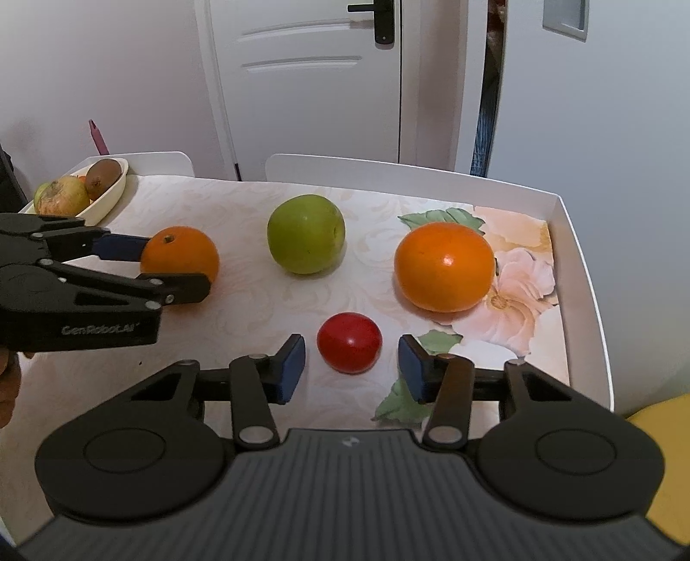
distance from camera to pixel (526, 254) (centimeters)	22.5
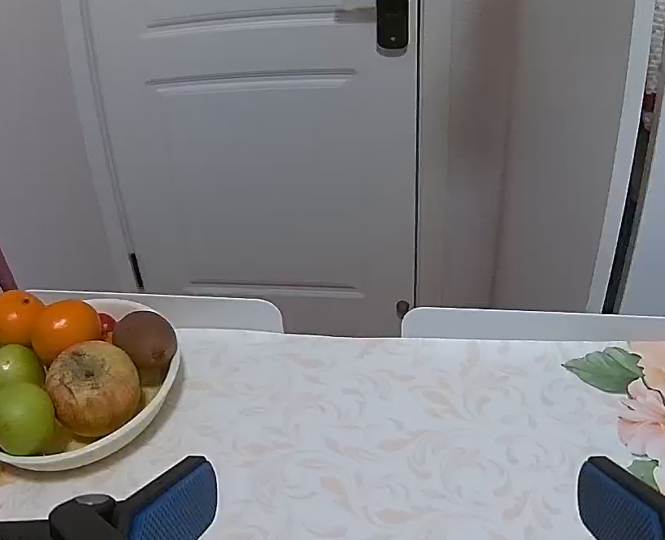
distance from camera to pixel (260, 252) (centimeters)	157.0
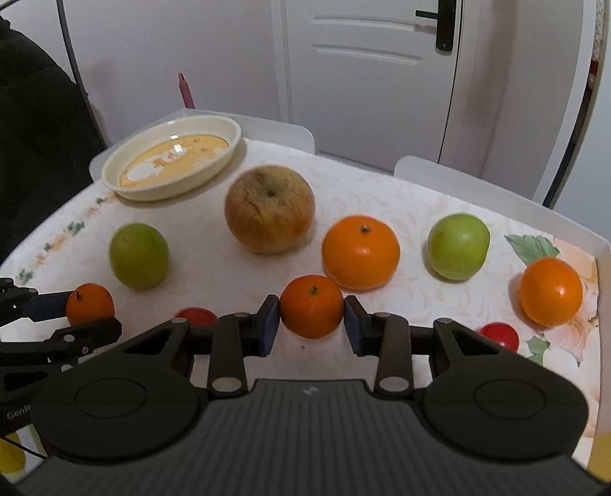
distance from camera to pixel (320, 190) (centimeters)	30.4
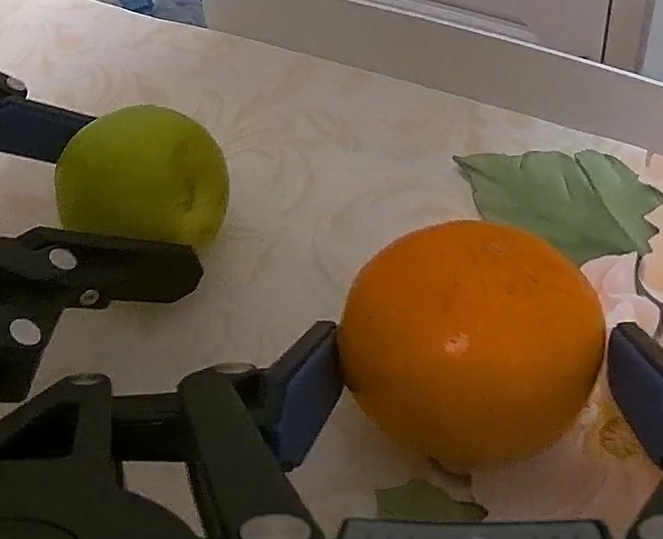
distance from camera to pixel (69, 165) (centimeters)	18.1
